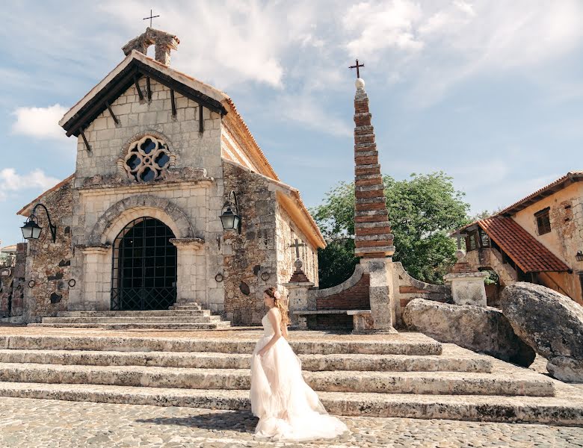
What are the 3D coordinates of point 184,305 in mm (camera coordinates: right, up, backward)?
(-2880, -2193, -10867)

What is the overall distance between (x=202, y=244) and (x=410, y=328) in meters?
5.89

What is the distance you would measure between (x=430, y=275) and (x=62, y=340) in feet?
61.7

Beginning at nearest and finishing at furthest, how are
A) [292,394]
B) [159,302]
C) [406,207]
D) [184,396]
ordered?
[292,394], [184,396], [159,302], [406,207]

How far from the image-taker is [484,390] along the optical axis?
5.16m

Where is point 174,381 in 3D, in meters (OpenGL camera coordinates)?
(-1.69, -2.28, -5.80)

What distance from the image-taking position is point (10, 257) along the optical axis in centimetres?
2255

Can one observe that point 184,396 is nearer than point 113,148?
Yes

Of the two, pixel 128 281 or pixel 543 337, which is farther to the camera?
pixel 128 281

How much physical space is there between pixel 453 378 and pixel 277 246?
634 cm

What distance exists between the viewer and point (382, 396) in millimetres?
5047

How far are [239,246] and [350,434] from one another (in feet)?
24.4

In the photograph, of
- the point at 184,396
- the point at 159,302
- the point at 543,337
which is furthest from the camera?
the point at 159,302

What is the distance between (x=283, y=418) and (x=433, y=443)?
150 centimetres

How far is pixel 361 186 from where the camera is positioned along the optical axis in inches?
365

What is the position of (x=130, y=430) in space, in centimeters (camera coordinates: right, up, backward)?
(-173, -221, -430)

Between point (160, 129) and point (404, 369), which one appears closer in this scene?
point (404, 369)

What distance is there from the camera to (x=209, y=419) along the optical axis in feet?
15.4

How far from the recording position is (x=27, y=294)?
1223cm

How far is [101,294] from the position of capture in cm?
1173

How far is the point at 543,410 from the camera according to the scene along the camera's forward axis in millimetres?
4531

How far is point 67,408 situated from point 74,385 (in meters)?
0.89

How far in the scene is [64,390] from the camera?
5676mm
